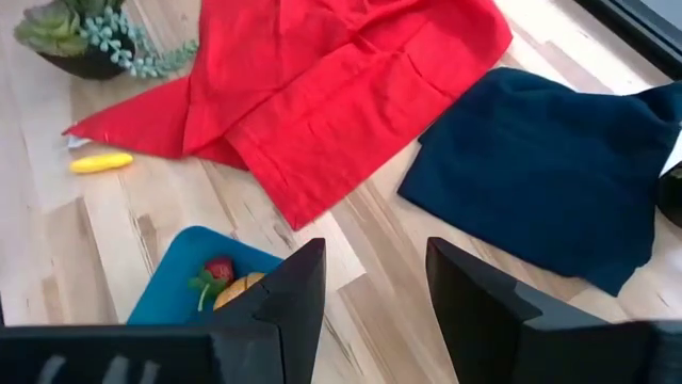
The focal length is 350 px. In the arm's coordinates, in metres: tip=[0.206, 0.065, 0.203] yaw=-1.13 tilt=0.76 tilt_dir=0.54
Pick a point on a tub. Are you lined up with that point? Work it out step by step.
Tub: pixel (184, 278)
Where the gripper would land if lowered vertically: (381, 306)
Offset right in the picture ≈ -0.168 m
Offset up in the picture ≈ 0.019 m
Picture right, in the arm's axes = (cos(yaw), sin(yaw)) = (cos(-1.13), sin(-1.13)) = (0.427, -0.904)
Picture up, in the arm's axes = (-sin(yaw), cos(yaw)) = (0.904, 0.427)
Move = offset right × picture right + offset up × picture up = -0.168 × (0.427, -0.904) + 0.019 × (0.904, 0.427) = (-0.055, 0.160) m
New position = tip + move = (0.206, 0.065) + (-0.055, 0.160) = (0.151, 0.225) m
Distance to move = √((-0.055)² + 0.160²) = 0.169 m
Lined up (within 0.02 m)? 0.169 ≥ 0.02, so no
